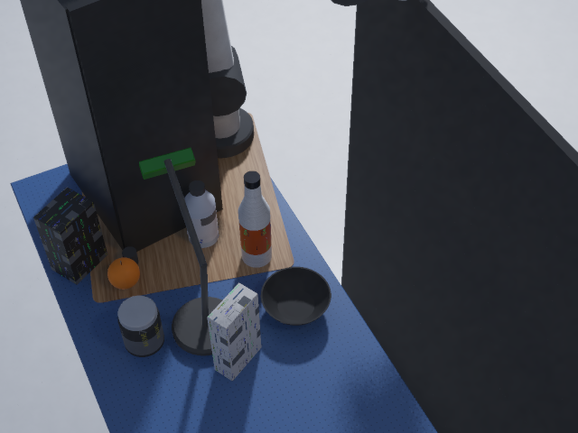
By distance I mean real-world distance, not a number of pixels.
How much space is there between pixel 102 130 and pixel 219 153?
0.449m

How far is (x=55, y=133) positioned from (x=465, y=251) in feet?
6.267

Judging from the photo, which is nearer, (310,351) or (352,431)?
(352,431)

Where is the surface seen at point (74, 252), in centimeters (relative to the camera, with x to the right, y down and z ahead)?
(-40.2, 6.7, 171.2)

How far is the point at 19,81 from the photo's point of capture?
3568mm

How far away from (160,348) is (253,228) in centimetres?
27.8

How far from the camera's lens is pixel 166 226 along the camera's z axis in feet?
5.978

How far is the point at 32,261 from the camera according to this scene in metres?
2.998

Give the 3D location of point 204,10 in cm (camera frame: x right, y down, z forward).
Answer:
(-15.8, -38.7, 171.2)

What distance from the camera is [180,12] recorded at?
4.850ft

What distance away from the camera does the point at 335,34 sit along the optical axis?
372.9 centimetres

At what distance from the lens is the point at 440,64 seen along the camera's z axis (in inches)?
70.88

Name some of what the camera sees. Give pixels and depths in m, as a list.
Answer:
- bowl [295, 296]: 1.743 m

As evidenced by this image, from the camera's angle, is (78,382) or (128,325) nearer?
(128,325)

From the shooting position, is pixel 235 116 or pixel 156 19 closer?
pixel 156 19

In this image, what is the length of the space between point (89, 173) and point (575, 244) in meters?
0.910

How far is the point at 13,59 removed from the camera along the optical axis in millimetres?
3655

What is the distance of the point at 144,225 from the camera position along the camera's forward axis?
5.846 ft
